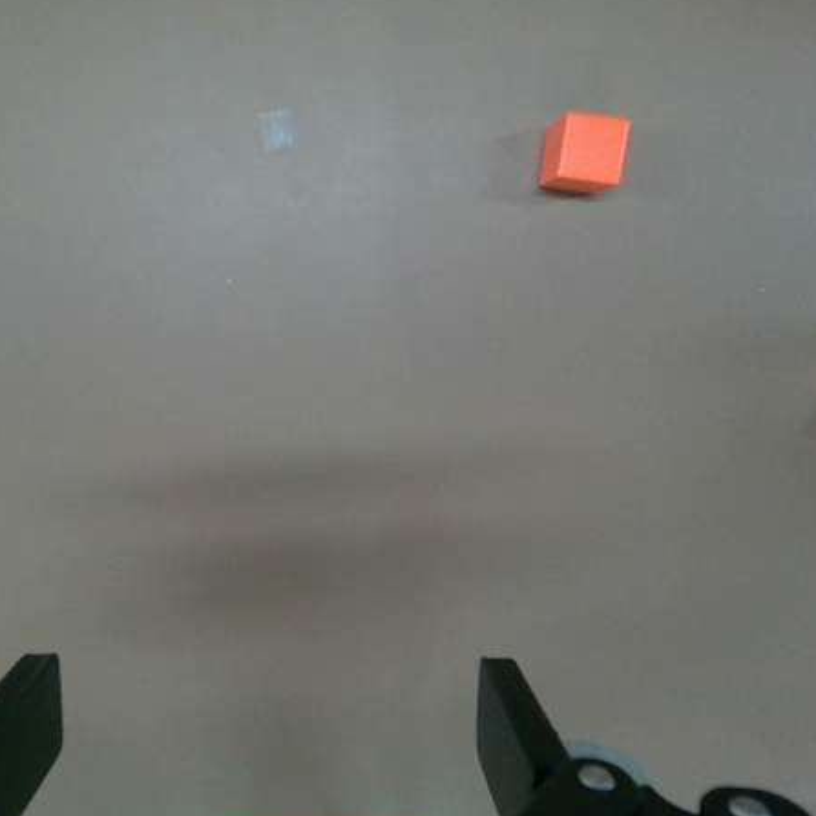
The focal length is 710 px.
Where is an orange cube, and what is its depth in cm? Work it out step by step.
Pixel: (586, 145)
Endpoints: (578, 193), (590, 113)
Apparent size = √((590 - 578)² + (193 - 113)²) = 81 px
True size ≈ 5.9 cm
Distance from the camera = focal length × true size / apparent size = 710 × 5.9 / 81 = 51.7 cm
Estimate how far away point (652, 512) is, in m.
0.63
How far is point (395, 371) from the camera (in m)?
0.61
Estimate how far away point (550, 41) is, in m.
0.57
